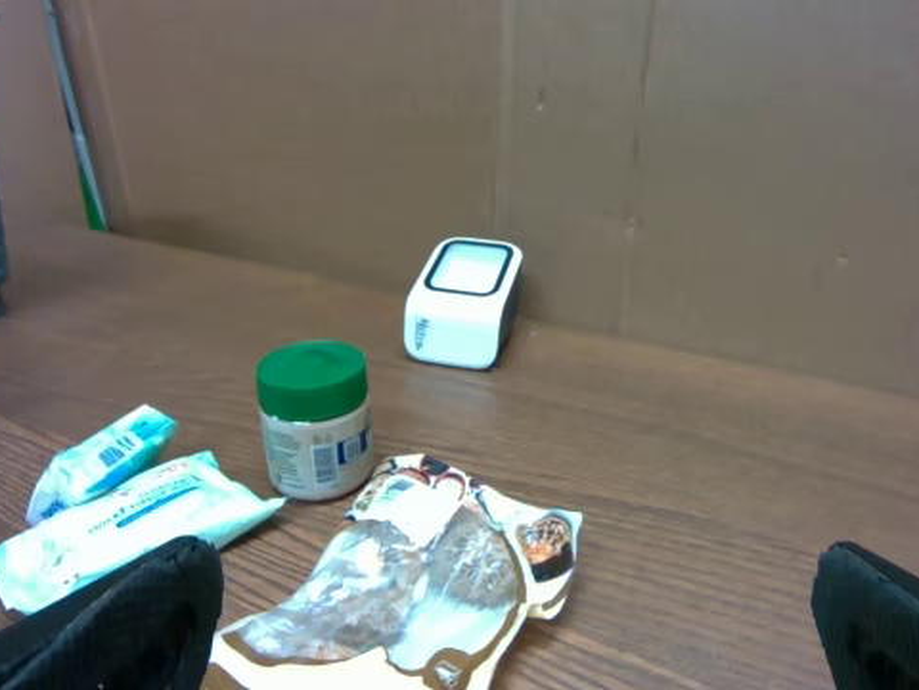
- fingertip approach offset of the packet near (175, 501): 20.3 centimetres
- the jar lateral offset relative to the gripper: left 12.7 centimetres
- the packet near (175, 501) L-R distance from jaws: left 19.4 centimetres
- approach-axis distance from the gripper tips to the jar: 25.8 centimetres
